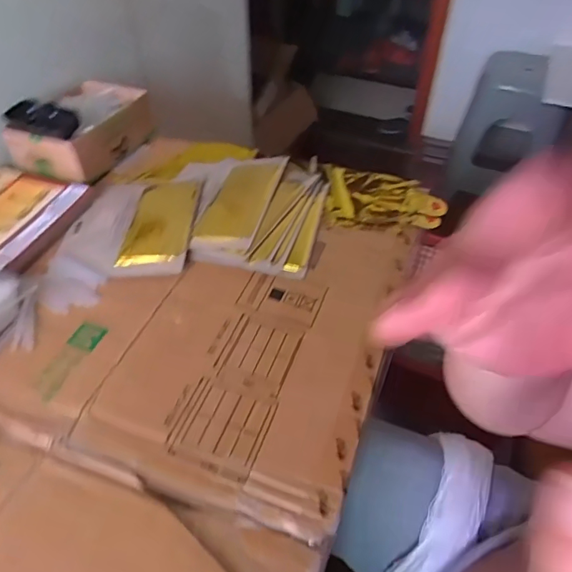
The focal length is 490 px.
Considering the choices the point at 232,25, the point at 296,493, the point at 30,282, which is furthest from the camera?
the point at 232,25

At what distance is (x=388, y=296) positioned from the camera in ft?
1.895

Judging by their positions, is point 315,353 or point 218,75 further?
point 218,75

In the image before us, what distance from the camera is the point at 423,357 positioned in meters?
0.842

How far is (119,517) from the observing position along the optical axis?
1.274 feet

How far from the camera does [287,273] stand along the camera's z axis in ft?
1.952

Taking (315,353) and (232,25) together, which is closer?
(315,353)

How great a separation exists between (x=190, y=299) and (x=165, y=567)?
10.64 inches

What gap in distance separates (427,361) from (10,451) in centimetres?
63.7

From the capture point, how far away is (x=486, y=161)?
2.479m

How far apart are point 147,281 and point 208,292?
0.071m

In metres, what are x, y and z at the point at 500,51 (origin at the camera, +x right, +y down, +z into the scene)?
(1.039, -1.136, 2.372)

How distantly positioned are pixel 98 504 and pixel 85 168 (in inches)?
18.69

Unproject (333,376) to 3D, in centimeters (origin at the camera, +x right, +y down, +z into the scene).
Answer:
(4.8, 9.2, 49.9)

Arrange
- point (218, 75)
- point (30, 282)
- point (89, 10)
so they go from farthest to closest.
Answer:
point (218, 75), point (89, 10), point (30, 282)

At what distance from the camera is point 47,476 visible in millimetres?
409

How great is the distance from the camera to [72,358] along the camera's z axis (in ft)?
1.609

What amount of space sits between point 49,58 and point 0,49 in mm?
102

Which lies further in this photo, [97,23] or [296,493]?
[97,23]

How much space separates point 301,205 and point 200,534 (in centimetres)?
41.8

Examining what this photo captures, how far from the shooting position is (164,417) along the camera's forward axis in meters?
0.455

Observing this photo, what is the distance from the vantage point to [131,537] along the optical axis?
378 mm

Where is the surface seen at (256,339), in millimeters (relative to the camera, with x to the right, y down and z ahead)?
(-31, 57, 525)
